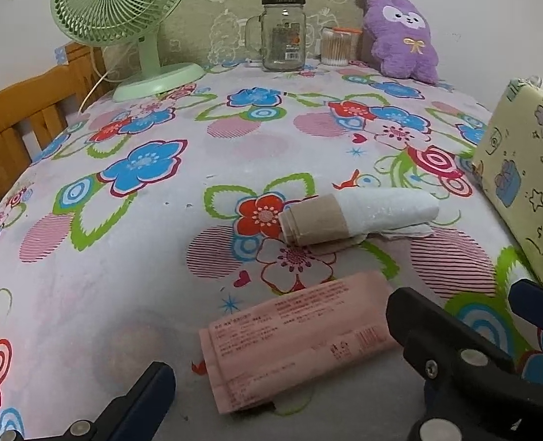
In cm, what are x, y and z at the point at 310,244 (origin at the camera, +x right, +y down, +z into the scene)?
(2.0, 1.3, 15.8)

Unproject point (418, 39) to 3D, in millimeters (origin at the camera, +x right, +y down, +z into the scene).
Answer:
(260, -363, 449)

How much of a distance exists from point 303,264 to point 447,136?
24.9 cm

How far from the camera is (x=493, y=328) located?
115mm

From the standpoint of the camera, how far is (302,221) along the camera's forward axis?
0.514ft

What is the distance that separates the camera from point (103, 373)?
0.367 feet

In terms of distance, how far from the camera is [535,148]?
0.430 ft

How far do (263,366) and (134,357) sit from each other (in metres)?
0.063

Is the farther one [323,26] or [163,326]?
[323,26]

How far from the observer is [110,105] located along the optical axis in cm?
44.5

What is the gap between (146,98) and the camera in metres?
0.432

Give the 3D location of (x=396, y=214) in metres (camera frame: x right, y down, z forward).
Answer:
(0.070, -0.005, 0.160)

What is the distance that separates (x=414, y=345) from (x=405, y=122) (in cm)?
29.7

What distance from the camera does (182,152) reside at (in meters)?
0.260

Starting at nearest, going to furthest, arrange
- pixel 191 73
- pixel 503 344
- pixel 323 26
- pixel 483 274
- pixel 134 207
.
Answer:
pixel 503 344 < pixel 483 274 < pixel 134 207 < pixel 191 73 < pixel 323 26

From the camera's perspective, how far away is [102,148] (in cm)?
29.8

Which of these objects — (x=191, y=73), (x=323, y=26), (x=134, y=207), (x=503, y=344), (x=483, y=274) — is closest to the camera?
(x=503, y=344)

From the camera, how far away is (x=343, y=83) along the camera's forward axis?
1.374ft

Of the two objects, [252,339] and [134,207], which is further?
[134,207]

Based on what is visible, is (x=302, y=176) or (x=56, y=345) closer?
(x=56, y=345)

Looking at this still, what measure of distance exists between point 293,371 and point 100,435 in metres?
0.073

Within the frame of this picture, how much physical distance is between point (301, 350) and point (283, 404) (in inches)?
0.91

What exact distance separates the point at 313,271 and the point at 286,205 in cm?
5.5
